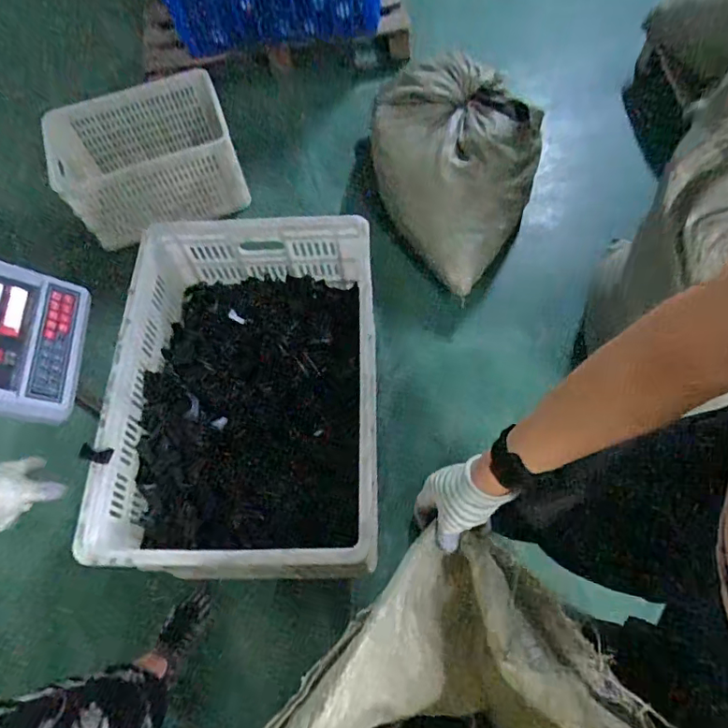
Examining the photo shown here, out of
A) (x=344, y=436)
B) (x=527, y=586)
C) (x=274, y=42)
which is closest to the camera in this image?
(x=527, y=586)

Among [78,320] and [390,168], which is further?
[390,168]

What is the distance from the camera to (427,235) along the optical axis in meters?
1.500

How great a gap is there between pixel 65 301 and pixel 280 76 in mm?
1616

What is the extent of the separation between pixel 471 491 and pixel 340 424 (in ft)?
1.737

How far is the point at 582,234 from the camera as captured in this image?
174.0 cm

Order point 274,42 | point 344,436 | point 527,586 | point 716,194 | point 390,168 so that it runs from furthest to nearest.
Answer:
1. point 274,42
2. point 390,168
3. point 344,436
4. point 716,194
5. point 527,586

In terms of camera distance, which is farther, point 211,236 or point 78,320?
point 211,236

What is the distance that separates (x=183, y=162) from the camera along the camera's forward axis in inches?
62.28

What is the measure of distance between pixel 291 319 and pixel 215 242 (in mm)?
240

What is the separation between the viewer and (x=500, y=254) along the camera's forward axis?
5.122ft

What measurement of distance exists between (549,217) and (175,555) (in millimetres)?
1415

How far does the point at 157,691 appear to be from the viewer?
38.51 inches

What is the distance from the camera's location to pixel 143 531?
1.026 m

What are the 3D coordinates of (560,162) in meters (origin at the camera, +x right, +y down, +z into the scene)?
(0.628, -0.646, 1.716)

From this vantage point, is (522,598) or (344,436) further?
(344,436)

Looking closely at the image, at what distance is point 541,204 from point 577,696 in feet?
4.863

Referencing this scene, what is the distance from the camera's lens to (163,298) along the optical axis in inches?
45.86

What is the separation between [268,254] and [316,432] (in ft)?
1.358

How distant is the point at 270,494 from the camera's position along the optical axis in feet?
3.443

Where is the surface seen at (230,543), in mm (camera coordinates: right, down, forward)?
(-252, 339, 1012)

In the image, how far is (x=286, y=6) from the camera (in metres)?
1.932

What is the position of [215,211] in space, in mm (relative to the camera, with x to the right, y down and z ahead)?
(-497, -509, 1794)
